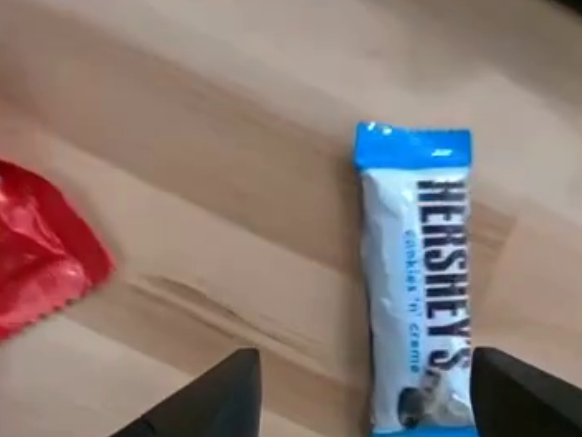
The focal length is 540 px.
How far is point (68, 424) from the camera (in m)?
0.152
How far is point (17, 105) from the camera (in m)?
0.147
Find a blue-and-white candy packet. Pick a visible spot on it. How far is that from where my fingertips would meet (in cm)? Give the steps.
Where the fingertips would meet: at (375, 369), depth ≈ 10.9 cm
Blue-and-white candy packet: at (420, 292), depth ≈ 14.5 cm
Ahead = object depth − fingertip depth = 14.5 − 10.9 = 3.6 cm
Right of the fingertips ≈ 1.6 cm
Down from the fingertips ≈ -1.5 cm
Total distance = √(ahead² + right² + down²) = √(3.6² + 1.6² + (-1.5)²) = 4.2 cm
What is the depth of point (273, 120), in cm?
15.3
